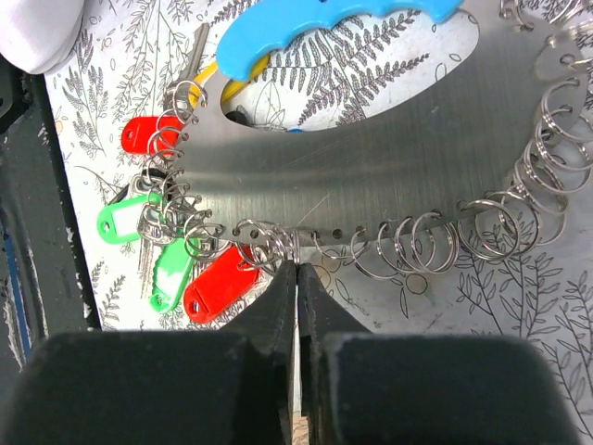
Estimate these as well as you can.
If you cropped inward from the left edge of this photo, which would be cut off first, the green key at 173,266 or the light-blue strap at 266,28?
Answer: the green key
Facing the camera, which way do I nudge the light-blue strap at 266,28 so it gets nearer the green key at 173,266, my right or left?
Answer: right
